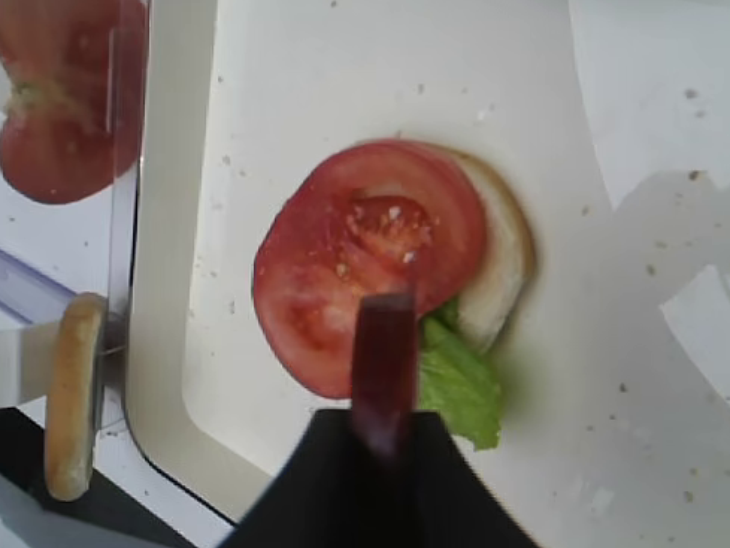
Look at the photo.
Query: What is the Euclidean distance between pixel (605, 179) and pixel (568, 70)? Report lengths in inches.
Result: about 1.3 inches
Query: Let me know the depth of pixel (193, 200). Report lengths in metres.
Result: about 0.305 metres
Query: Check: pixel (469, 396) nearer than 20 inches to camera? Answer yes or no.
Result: yes
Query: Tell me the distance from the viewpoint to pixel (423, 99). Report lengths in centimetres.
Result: about 23.5 centimetres
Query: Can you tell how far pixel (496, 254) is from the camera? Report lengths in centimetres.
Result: about 21.6 centimetres
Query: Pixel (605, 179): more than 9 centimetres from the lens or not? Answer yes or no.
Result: yes
